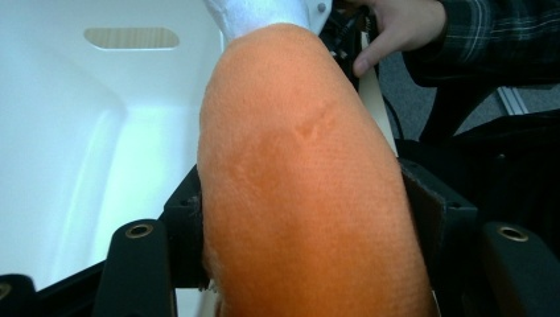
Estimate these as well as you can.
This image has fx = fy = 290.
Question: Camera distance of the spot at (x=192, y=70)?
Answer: Roughly 297 millimetres

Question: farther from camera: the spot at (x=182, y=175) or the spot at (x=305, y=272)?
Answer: The spot at (x=182, y=175)

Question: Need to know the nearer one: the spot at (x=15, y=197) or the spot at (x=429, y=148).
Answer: The spot at (x=15, y=197)

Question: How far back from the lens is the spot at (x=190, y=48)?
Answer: Roughly 271 millimetres

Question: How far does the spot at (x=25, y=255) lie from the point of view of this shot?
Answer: Roughly 248 millimetres

